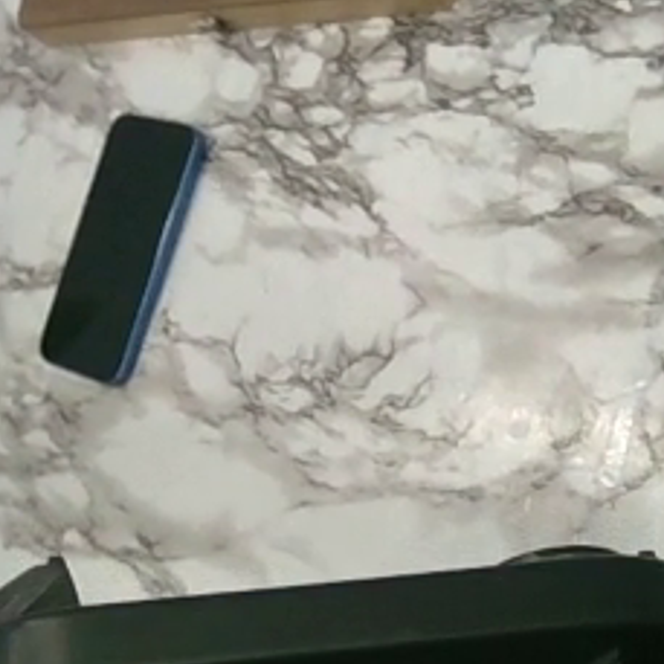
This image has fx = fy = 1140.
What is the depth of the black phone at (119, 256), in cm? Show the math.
Physical span ≈ 14.2 cm
Edges: (81, 372), (163, 124)
Span in the image = √((163 − 81)² + (372 − 124)²) = 261 px
Depth = focal length × physical span / span in the image = 1140 × 14.2 / 261 = 62.0 cm
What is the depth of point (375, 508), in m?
0.52
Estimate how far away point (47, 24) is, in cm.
67.0
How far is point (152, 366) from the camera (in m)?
0.61
